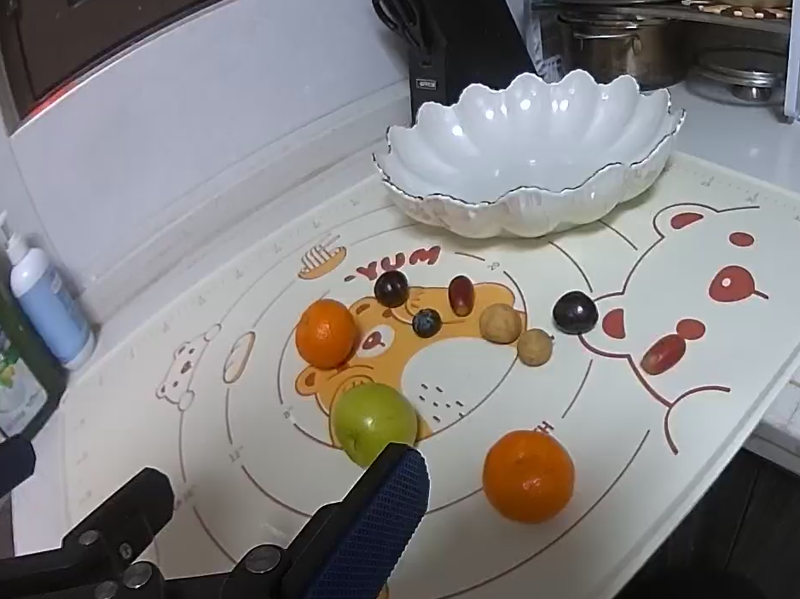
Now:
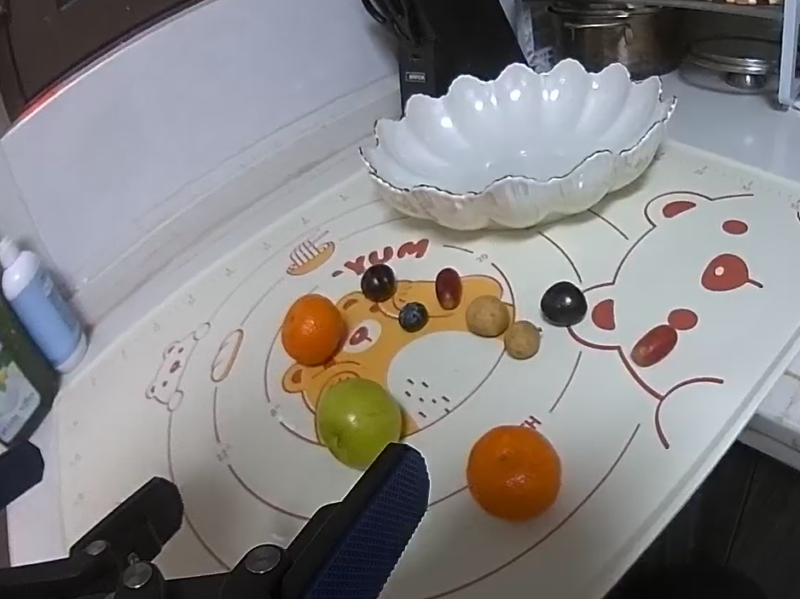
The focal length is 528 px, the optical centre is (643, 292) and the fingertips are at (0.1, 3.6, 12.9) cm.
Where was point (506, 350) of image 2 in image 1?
[518, 357]
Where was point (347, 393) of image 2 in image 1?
[362, 396]
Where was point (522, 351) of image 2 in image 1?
[534, 358]
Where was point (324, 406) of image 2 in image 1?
[339, 409]
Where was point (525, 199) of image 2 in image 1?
[538, 209]
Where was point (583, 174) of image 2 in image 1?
[595, 185]
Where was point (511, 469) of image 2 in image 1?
[527, 472]
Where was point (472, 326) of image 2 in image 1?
[486, 333]
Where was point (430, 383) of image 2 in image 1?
[444, 388]
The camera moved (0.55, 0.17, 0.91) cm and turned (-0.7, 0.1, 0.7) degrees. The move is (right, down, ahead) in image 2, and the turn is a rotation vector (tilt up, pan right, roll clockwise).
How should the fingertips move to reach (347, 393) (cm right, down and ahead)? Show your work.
Same point in image 1: (362, 396)
Lens distortion: too large to triangulate
Estimated depth ≈ 24.3 cm
Right of the camera ≈ -15.6 cm
Down from the camera ≈ 5.3 cm
From the fingertips = (right, down, depth) - fingertips = (-15.6, 5.3, 24.3) - (0.1, 3.6, 12.9) = (-15.7, 1.7, 11.4) cm
Is that point where the fingertips would close? no
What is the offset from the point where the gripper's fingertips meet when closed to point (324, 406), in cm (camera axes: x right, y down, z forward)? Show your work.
Same point in image 1: (339, 409)
Lens distortion: too large to triangulate
Estimated depth ≈ 24.0 cm
Right of the camera ≈ -17.1 cm
Down from the camera ≈ 6.1 cm
From the fingertips = (right, down, depth) - fingertips = (-17.1, 6.1, 24.0) - (0.1, 3.6, 12.9) = (-17.2, 2.5, 11.1) cm
Is that point where the fingertips would close? no
